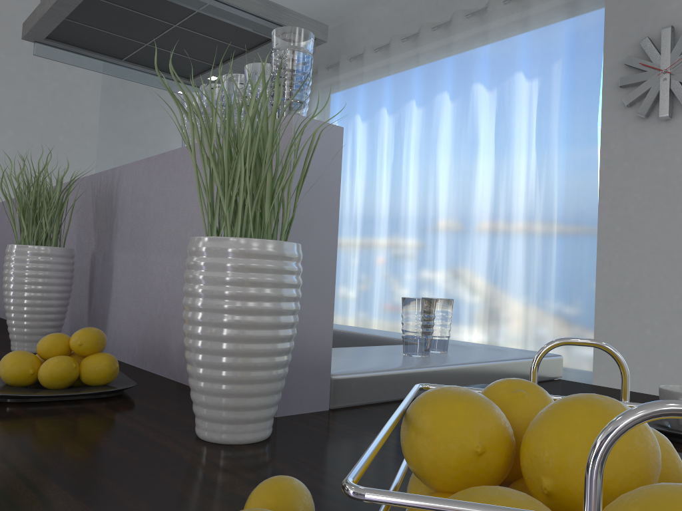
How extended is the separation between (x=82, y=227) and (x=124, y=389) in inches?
31.2

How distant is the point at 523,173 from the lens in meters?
3.90

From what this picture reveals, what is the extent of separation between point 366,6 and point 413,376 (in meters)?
4.84

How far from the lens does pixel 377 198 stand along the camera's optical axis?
5.00m

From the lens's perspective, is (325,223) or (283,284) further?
(325,223)

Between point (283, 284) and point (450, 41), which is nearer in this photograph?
point (283, 284)

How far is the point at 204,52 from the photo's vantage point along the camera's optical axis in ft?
8.63

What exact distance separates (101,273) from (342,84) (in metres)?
4.27

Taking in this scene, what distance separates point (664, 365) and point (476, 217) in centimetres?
158

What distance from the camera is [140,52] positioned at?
8.76 feet

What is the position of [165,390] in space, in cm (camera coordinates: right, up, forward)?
(-30, -23, 100)

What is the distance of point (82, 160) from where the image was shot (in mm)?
3940

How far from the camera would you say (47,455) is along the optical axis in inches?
24.7

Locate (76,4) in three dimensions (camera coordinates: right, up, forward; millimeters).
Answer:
(-979, 932, 2189)

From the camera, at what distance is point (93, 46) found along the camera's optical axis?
103 inches

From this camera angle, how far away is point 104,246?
1.43 m

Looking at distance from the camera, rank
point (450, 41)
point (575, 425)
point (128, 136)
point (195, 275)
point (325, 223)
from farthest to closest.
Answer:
point (128, 136) > point (450, 41) > point (325, 223) > point (195, 275) > point (575, 425)

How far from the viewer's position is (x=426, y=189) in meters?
4.57

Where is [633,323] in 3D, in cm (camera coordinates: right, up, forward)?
(161, -38, 326)

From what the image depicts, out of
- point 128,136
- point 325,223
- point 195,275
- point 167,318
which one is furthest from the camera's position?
point 128,136

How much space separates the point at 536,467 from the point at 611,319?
3447mm

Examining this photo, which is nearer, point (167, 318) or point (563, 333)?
point (167, 318)

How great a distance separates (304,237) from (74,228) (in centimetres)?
99
